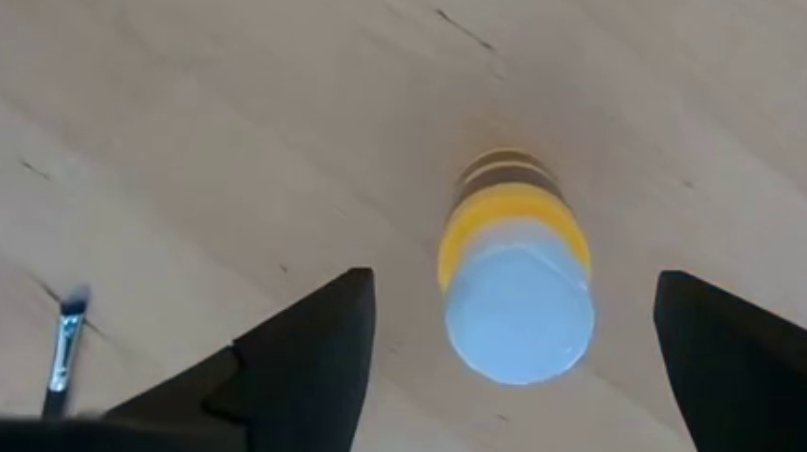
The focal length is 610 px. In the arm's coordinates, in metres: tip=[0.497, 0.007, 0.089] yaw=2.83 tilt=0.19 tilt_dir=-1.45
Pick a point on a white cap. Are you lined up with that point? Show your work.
White cap: at (515, 282)
Going straight down, the gripper lands at: (523, 295)
Error right in the image ~ -0.001 m
Error up in the image ~ 0.003 m
Image right, in the arm's axes = (cos(yaw), sin(yaw)) = (cos(2.83), sin(2.83)) = (-0.952, 0.307)
Image up, in the arm's axes = (-sin(yaw), cos(yaw)) = (-0.307, -0.952)
Move = error right * image right + error up * image up = -0.001 * (-0.952, 0.307) + 0.003 * (-0.307, -0.952) = (0.000, -0.003) m
Goal = tip + move = (0.497, 0.007) + (0.000, -0.003) = (0.497, 0.004) m
Length of the move = sqrt(0.000**2 + (-0.003)**2) = 0.003 m
Lined up (within 0.02 m)? 0.003 < 0.02, so yes
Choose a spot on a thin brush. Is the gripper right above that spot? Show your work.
Thin brush: at (64, 346)
Going straight down, the gripper lands at: (523, 295)
Error right in the image ~ -0.164 m
Error up in the image ~ -0.059 m
Image right, in the arm's axes = (cos(yaw), sin(yaw)) = (cos(2.83), sin(2.83)) = (-0.952, 0.307)
Image up, in the arm's axes = (-sin(yaw), cos(yaw)) = (-0.307, -0.952)
Move = error right * image right + error up * image up = -0.164 * (-0.952, 0.307) + (-0.059) * (-0.307, -0.952) = (0.174, 0.006) m
Goal = tip + move = (0.497, 0.007) + (0.174, 0.006) = (0.671, 0.013) m
Length of the move = sqrt(0.174**2 + 0.006**2) = 0.174 m
Lined up (within 0.02 m)? 0.174 >= 0.02, so no
